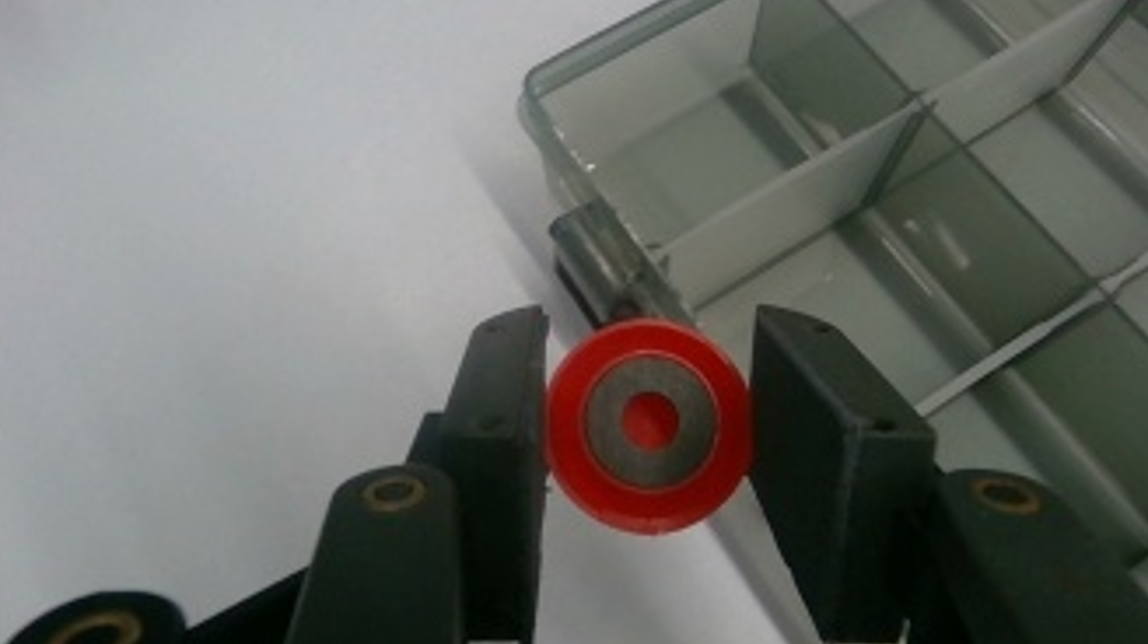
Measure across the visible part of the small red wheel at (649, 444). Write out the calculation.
Actual span ≈ 2.5 cm
Opposite edges: (649, 320), (649, 533)
Span in the image = 533 − 320 = 213 px
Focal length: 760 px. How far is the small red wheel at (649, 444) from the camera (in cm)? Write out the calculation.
Depth = focal length × actual span ÷ span in the image = 760 × 2.5 ÷ 213 = 8.9 cm
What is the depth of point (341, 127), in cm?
20.3
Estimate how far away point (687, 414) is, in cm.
8.9
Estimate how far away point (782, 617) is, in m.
0.156
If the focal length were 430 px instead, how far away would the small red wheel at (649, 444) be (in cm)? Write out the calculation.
Depth = focal length × actual span ÷ span in the image = 430 × 2.5 ÷ 213 = 5.0 cm
